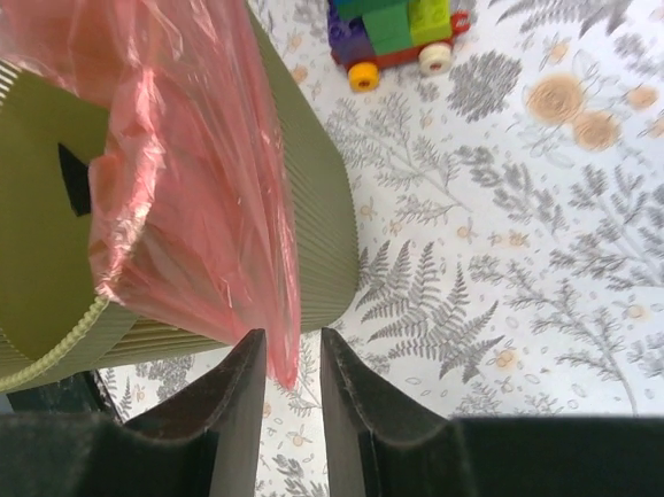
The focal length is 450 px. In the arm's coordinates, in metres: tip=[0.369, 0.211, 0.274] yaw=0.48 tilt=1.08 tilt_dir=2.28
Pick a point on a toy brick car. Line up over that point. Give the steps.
Toy brick car: pixel (377, 35)
Going straight down, the gripper lands at: (413, 349)
Offset right in the image ≈ -0.008 m
Offset up in the image ≈ 0.253 m
Image right, in the arm's axes = (cos(yaw), sin(yaw)) = (cos(0.48), sin(0.48)) = (0.887, 0.462)
Image up, in the arm's axes = (-sin(yaw), cos(yaw)) = (-0.462, 0.887)
Move = offset right × image right + offset up × image up = -0.008 × (0.887, 0.462) + 0.253 × (-0.462, 0.887) = (-0.124, 0.221) m
Goal = tip + move = (0.369, 0.211) + (-0.124, 0.221) = (0.245, 0.432) m
Distance to move = √((-0.124)² + 0.221²) = 0.253 m
Lined up already (within 0.02 m)? 0.253 ≥ 0.02, so no
